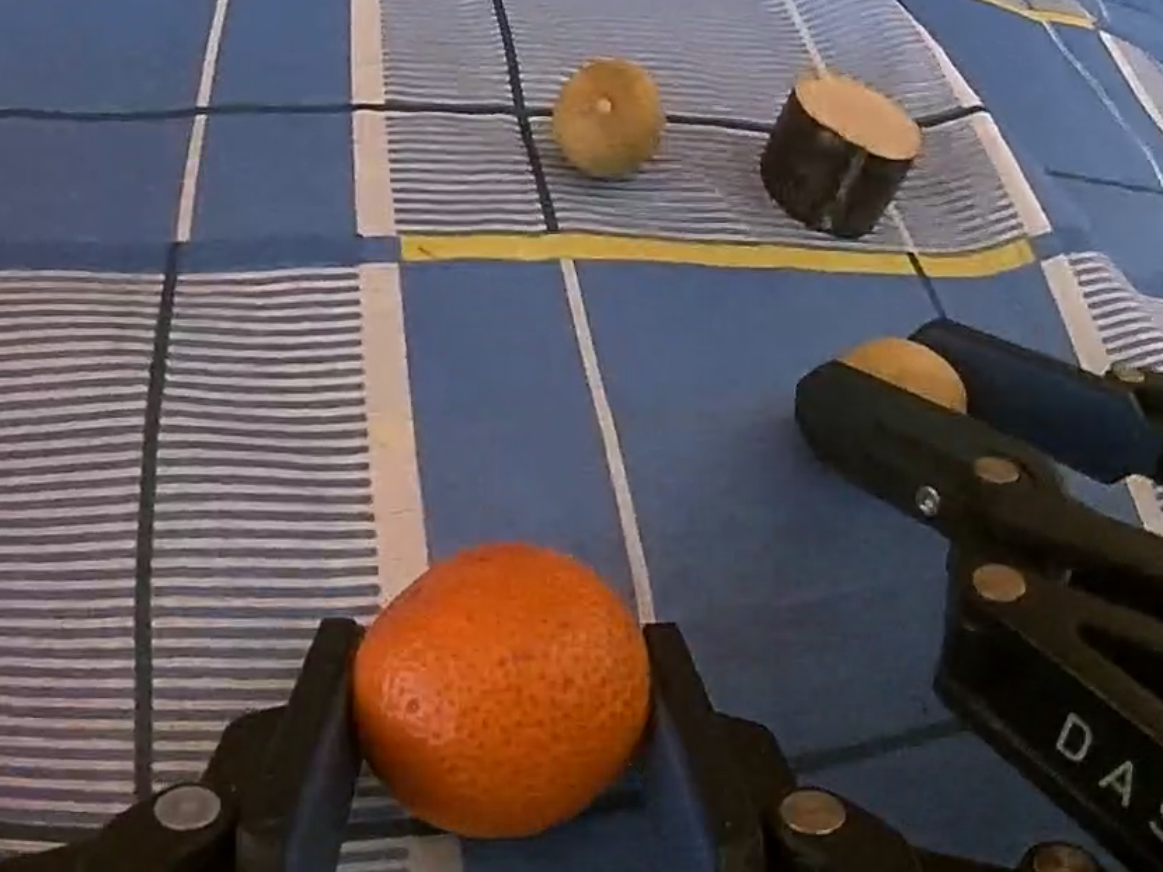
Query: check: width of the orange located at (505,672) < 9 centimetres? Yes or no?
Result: Yes.
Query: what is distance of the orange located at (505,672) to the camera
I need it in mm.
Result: 93 millimetres.
